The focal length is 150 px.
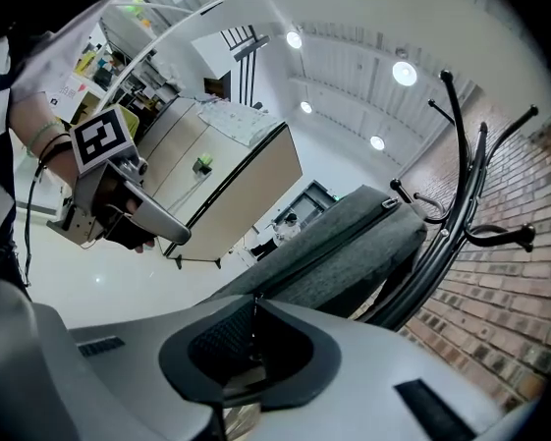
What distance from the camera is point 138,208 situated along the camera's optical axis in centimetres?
12.8

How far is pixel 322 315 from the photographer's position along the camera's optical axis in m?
0.078

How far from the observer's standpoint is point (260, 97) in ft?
12.798

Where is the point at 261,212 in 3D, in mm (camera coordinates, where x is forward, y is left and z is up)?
(1892, 175, 102)

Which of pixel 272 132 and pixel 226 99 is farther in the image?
pixel 226 99

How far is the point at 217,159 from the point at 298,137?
16.142 feet

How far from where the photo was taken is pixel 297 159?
1605 mm

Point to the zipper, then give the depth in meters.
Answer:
[331, 251], 0.130 meters

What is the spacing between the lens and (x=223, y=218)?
59.29 inches

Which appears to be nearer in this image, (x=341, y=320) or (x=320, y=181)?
(x=341, y=320)

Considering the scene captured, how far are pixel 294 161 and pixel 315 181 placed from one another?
3.562 meters

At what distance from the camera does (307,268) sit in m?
0.125

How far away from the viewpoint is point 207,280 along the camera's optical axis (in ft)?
5.314

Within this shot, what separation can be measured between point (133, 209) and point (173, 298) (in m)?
1.377

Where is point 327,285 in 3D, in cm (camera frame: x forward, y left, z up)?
(11.6, -4.4, -5.3)

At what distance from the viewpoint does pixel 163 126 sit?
198.1 centimetres

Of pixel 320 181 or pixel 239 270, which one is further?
pixel 320 181

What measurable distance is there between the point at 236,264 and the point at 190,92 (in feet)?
10.756
